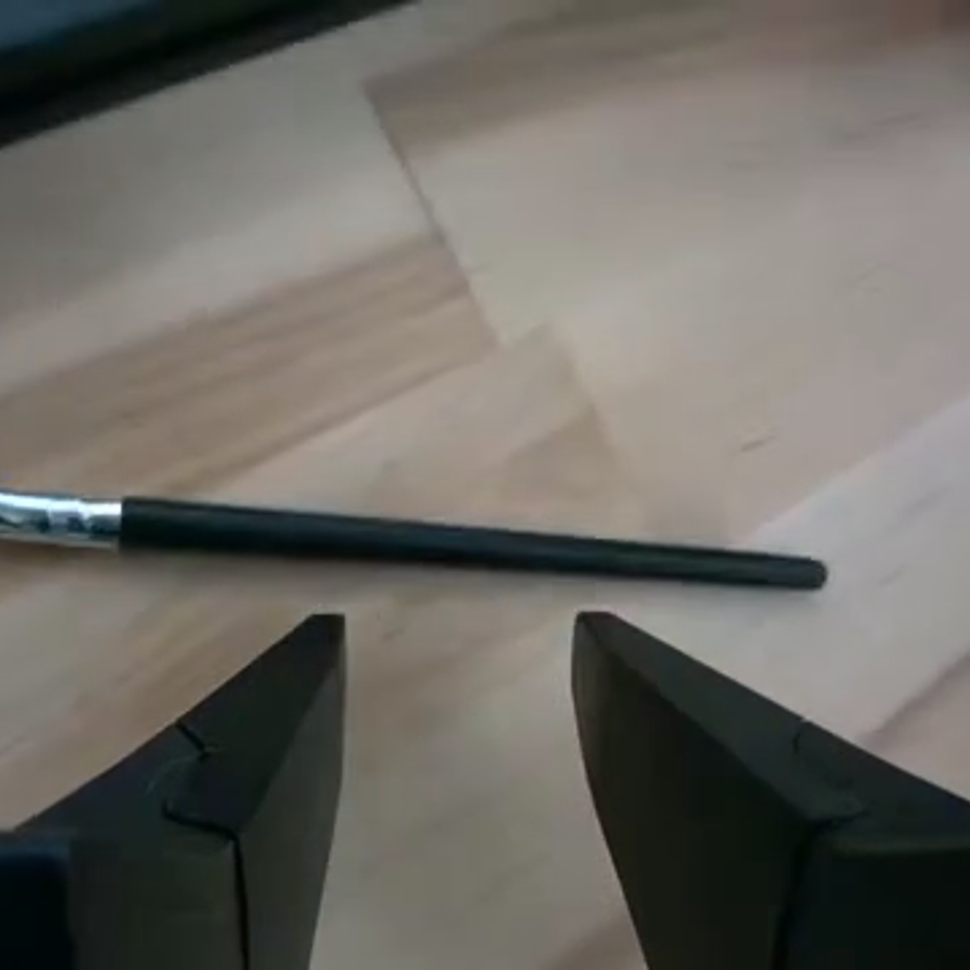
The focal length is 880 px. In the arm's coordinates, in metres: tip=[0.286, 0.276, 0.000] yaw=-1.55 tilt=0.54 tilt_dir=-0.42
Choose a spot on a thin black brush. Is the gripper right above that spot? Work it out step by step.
Thin black brush: pixel (273, 529)
Spot straight below the gripper: (439, 643)
Error right in the picture ≈ -0.024 m
Error up in the picture ≈ 0.014 m
Picture right, in the arm's axes = (cos(yaw), sin(yaw)) = (cos(-1.55), sin(-1.55)) = (0.021, -1.000)
Picture up, in the arm's axes = (-sin(yaw), cos(yaw)) = (1.000, 0.021)
Move = error right × picture right + error up × picture up = -0.024 × (0.021, -1.000) + 0.014 × (1.000, 0.021) = (0.013, 0.024) m
Goal = tip + move = (0.286, 0.276) + (0.013, 0.024) = (0.299, 0.300) m
Length of the move = √(0.013² + 0.024²) = 0.027 m
Lined up (within 0.02 m)? 0.027 ≥ 0.02, so no
